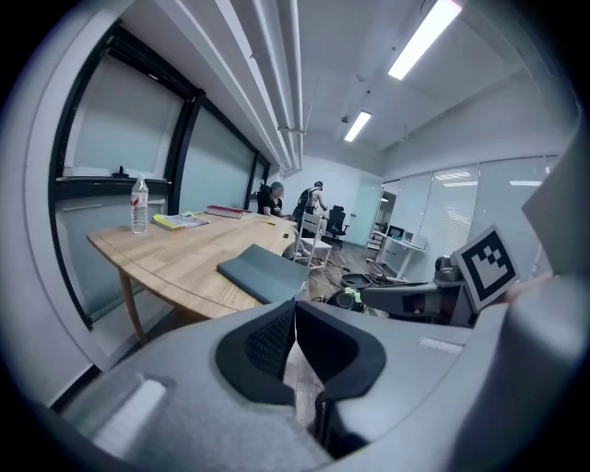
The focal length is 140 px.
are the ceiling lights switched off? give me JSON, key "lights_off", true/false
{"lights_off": false}
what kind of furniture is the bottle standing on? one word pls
Table
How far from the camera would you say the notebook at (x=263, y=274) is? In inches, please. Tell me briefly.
Close to 14.1 inches.
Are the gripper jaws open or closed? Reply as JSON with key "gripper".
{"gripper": "open"}
